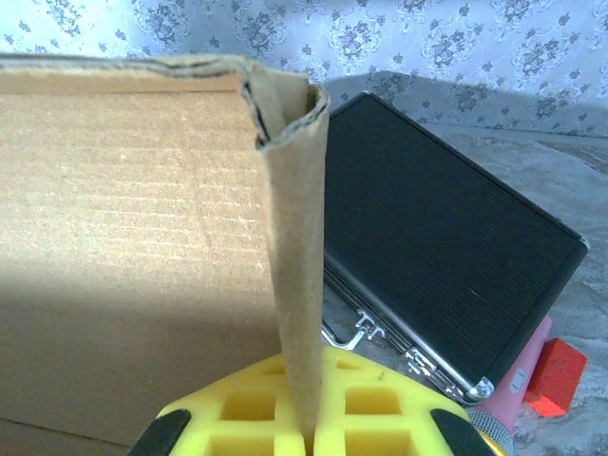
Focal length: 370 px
Distance, the small red block at x=556, y=375 to the point at x=221, y=217?
Best guess: 36.1 centimeters.
how much farther is the point at x=534, y=184 compared to the point at x=30, y=278
38.0 centimeters farther.
I want to know how far the small red block at x=556, y=375 is from the camera.
31.9 centimeters from the camera.
